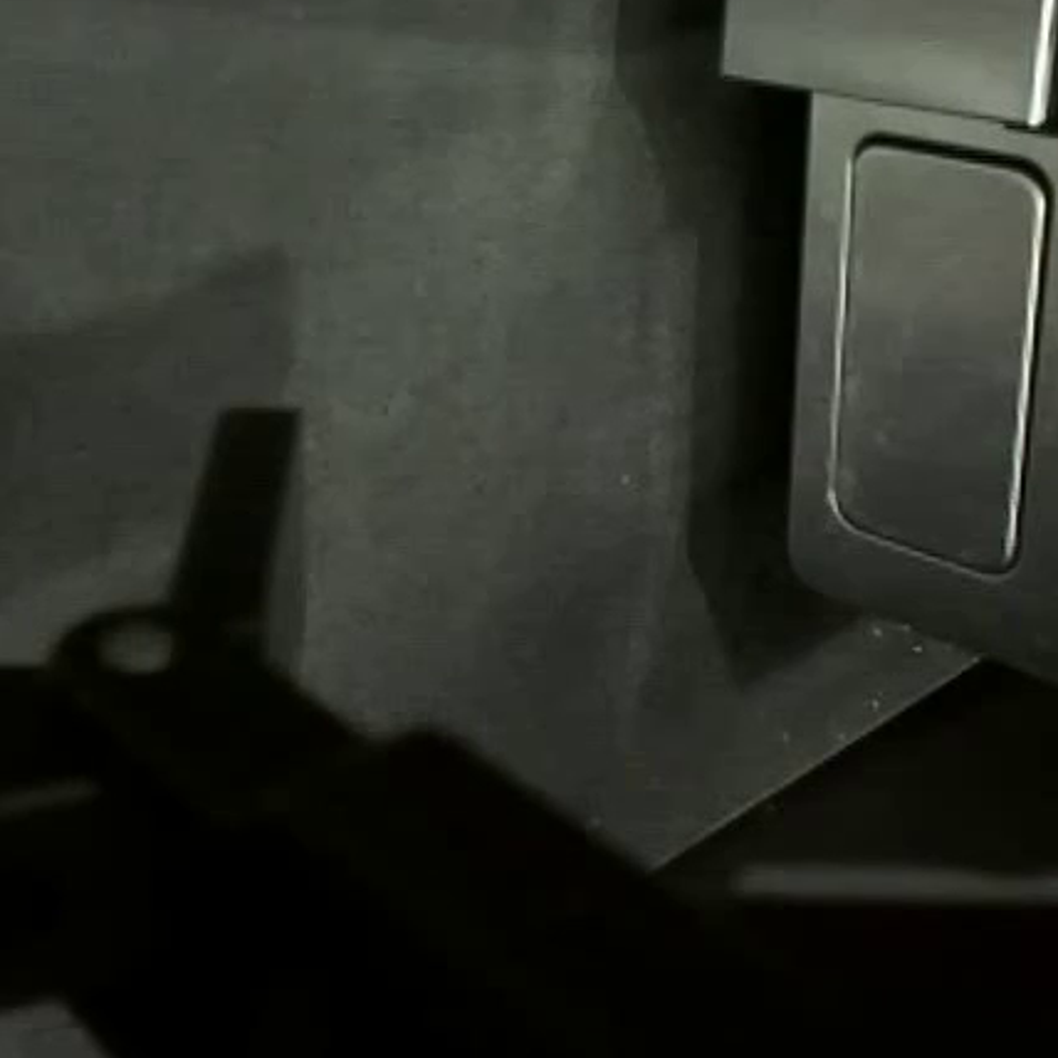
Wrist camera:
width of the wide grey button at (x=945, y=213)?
3.1 cm
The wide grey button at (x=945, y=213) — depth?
28.1 cm
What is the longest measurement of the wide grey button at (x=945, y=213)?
6.5 cm
